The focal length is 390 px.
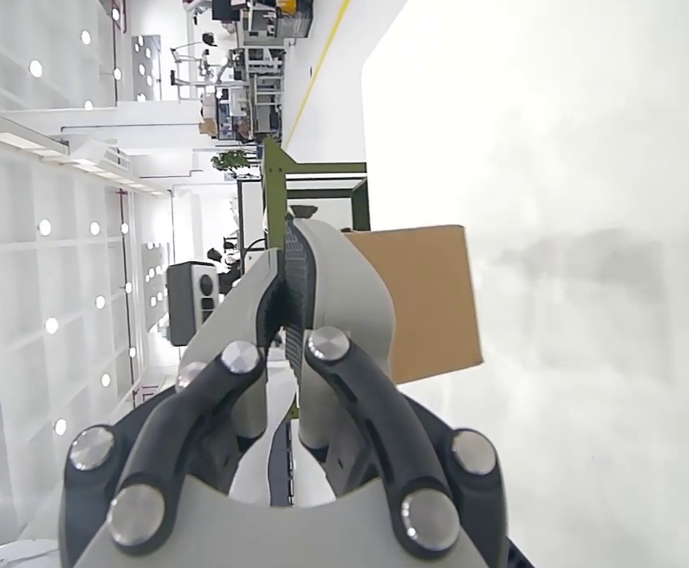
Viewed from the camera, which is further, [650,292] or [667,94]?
[650,292]

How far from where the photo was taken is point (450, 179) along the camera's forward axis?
0.43 metres

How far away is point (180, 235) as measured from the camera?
21.679 ft

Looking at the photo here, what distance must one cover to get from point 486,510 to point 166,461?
53 millimetres

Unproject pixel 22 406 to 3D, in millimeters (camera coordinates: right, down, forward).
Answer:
(-3984, 1549, 4424)

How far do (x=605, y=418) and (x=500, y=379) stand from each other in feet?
0.38

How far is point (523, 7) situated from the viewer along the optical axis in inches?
11.74

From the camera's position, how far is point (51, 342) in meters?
5.09

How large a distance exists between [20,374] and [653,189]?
6081 mm

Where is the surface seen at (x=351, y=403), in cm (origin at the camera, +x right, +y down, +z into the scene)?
(0.1, 2.4, 8.1)

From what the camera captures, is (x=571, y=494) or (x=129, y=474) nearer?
(x=129, y=474)

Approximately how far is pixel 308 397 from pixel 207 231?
6.95 metres

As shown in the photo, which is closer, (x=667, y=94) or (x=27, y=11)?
(x=667, y=94)

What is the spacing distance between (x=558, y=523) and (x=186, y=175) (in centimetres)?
707.1

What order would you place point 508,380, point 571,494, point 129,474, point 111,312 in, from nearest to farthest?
1. point 129,474
2. point 571,494
3. point 508,380
4. point 111,312

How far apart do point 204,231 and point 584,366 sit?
6867 mm

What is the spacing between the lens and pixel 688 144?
202 millimetres

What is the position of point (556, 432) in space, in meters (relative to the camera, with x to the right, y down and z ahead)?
(0.166, 0.116, 0.323)

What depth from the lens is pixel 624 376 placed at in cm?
25.9

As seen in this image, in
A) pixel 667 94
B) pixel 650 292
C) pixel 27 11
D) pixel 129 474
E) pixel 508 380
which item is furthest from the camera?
pixel 27 11

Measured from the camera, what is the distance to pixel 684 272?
21.5cm

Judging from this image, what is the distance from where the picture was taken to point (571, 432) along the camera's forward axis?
308mm

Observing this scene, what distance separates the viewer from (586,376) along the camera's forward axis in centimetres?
28.9
